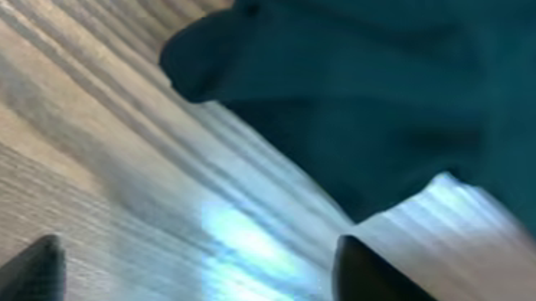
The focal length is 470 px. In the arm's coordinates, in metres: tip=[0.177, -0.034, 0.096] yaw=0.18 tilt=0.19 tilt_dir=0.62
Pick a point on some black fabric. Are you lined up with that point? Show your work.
Black fabric: pixel (434, 43)
Where the gripper would land: (155, 76)
Offset right in the picture ≈ 0.130 m
Offset up in the picture ≈ 0.010 m
Picture right, in the arm's axes = (cos(yaw), sin(yaw)) = (cos(0.18), sin(0.18)) = (0.984, 0.179)
Picture up, in the arm's axes = (-sin(yaw), cos(yaw)) = (-0.179, 0.984)
Move = offset right × picture right + offset up × picture up = 0.130 × (0.984, 0.179) + 0.010 × (-0.179, 0.984) = (0.126, 0.033) m
Target = tip + move = (0.177, -0.034) + (0.126, 0.033) = (0.303, -0.001) m
Distance to move = √(0.126² + 0.033²) = 0.130 m
Lined up (within 0.02 m)? 0.130 ≥ 0.02, so no
